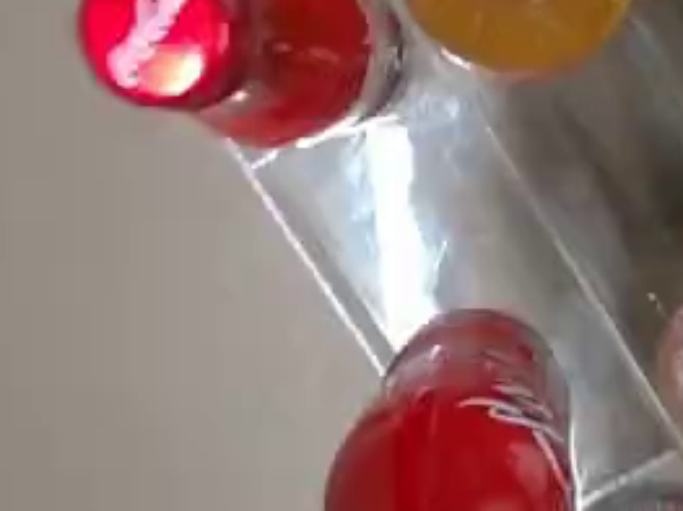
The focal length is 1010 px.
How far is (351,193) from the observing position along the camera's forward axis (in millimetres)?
362

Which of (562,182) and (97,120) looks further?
(97,120)

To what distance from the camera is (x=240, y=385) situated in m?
0.553

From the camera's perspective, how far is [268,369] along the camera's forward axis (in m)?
0.549

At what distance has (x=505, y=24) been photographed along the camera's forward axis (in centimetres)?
24.5

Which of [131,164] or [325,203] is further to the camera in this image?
[131,164]

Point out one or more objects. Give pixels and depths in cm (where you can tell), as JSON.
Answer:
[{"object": "shelf", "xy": [419, 201]}, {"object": "cola", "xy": [445, 473], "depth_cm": 18.0}]

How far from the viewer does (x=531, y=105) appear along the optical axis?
501mm

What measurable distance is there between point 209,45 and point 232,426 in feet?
1.317

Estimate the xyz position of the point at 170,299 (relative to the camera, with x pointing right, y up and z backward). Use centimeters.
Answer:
(-8.9, -2.4, -55.1)

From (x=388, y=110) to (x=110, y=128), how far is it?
0.748ft

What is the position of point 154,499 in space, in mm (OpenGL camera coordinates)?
(-103, -137, -573)

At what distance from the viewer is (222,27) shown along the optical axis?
18.0 centimetres

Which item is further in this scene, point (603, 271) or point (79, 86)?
point (79, 86)

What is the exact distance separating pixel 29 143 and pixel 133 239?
7.2 centimetres

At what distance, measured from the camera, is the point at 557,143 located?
0.501 meters

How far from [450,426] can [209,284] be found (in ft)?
1.207

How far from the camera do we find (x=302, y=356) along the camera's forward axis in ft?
1.785
